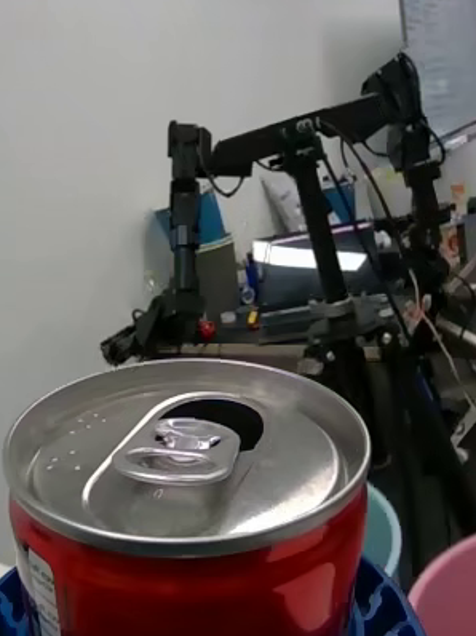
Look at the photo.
Camera distance of the spot at (230, 64)?
2.38 m
How much distance separates the camera from the spot at (98, 266)?
1.82 m
Next, the distance between the spot at (155, 166) and the spot at (230, 64).
0.62 m
farther from camera: the spot at (432, 146) than the spot at (59, 192)?
No
Answer this for the image: the spot at (165, 106) closer to the camera than the spot at (409, 347)?
No
